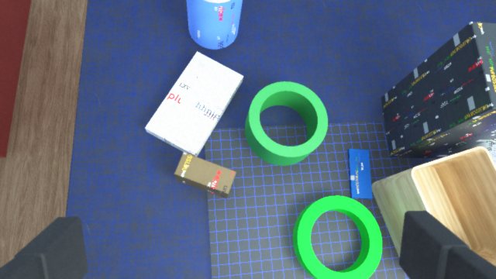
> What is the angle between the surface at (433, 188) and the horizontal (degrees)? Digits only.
0
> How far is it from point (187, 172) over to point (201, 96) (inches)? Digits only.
4.5
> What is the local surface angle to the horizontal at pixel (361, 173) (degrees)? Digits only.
0
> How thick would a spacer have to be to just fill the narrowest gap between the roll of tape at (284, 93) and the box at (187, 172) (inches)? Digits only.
1.8
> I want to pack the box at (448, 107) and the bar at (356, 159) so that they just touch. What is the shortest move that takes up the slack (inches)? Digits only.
1.3
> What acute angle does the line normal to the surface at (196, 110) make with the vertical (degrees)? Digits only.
0
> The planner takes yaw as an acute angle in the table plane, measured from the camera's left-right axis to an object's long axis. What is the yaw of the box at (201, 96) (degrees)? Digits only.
62
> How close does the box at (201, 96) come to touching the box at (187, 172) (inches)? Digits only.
0.3
